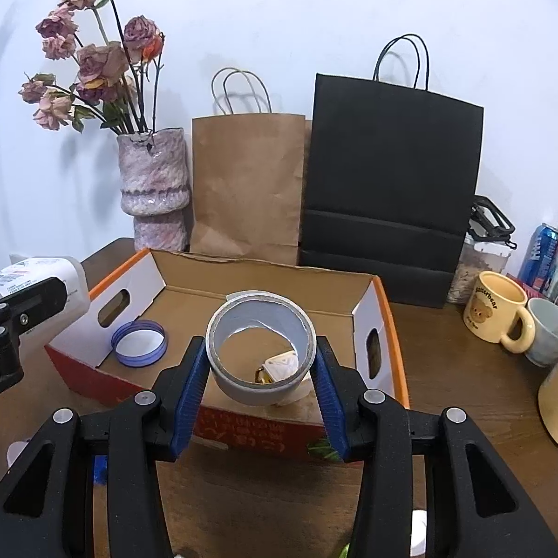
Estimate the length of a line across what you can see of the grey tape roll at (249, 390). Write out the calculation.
Actual span ≈ 4.4 cm
Edge pixels: (211, 316), (304, 378)
Span in pixels = √((304 − 211)² + (378 − 316)²) = 112 px
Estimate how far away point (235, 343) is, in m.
0.331
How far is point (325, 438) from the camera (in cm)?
17.1
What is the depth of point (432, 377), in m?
0.274
